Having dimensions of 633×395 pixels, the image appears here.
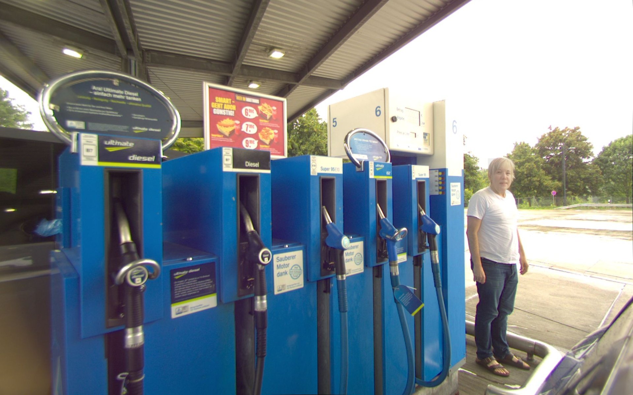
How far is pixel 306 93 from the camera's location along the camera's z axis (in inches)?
61.4

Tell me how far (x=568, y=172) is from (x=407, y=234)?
49494 millimetres

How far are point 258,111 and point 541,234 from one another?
48.1 ft

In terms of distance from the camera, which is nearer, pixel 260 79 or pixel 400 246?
pixel 260 79

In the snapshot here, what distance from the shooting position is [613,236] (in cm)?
1205

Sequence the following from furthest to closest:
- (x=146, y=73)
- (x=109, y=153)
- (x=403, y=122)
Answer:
(x=403, y=122), (x=109, y=153), (x=146, y=73)

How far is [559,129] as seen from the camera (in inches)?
1979

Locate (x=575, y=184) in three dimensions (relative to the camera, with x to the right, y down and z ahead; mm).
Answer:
(38493, -1268, 47934)

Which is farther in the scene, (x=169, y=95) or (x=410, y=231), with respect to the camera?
(x=410, y=231)

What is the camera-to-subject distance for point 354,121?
2073 millimetres

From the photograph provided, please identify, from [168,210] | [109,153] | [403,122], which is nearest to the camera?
[109,153]

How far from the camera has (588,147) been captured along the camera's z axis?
157 ft

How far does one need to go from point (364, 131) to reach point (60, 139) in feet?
5.95

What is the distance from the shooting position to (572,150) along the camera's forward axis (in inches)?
1879

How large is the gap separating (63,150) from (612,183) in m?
65.5

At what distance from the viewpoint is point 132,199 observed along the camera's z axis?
1.21 meters

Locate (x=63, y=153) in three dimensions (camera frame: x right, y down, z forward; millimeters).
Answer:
(-1454, -226, 1908)

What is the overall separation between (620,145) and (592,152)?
557 centimetres

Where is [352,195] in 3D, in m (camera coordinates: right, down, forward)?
(0.21, 0.01, 1.71)

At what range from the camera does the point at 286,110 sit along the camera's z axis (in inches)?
66.8

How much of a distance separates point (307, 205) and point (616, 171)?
212 ft

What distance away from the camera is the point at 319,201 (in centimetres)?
192

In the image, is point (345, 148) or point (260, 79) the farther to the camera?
point (345, 148)
